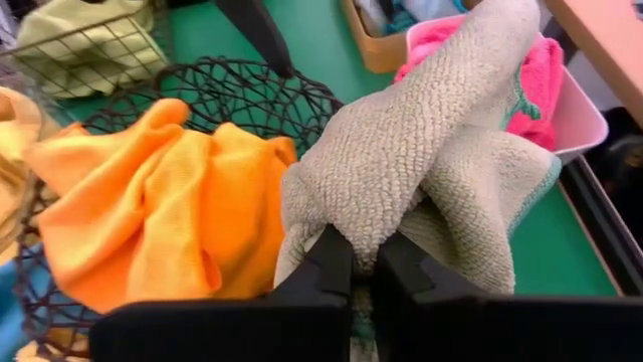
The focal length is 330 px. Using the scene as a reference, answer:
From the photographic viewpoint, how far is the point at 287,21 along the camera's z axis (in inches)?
21.23

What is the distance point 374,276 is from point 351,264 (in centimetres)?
1.3

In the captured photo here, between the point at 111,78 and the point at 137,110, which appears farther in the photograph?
the point at 111,78

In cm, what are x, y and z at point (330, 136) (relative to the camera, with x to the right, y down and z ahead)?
(0.3, -1.5, 11.1)

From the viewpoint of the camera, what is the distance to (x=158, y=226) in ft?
0.83

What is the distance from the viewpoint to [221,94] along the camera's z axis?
1.264 ft

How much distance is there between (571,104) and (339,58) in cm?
29.5

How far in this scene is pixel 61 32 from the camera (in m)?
0.43

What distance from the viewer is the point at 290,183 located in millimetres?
113

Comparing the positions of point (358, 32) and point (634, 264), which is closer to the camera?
point (634, 264)

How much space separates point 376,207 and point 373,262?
0.01 meters

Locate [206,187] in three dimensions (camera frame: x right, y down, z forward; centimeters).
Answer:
(-9.2, 0.5, 26.3)

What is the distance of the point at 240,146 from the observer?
28.3 cm

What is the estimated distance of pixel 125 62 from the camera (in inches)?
18.71

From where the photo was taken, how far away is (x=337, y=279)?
2.57 inches

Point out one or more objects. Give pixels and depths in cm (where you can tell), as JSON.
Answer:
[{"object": "round black wire bowl", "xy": [241, 85]}, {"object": "beige towel", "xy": [422, 160], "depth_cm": 9.3}, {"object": "white plastic tub", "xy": [578, 111], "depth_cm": 31.8}]

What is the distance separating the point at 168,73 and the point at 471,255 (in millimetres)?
363

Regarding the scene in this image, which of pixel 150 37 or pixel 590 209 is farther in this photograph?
pixel 150 37
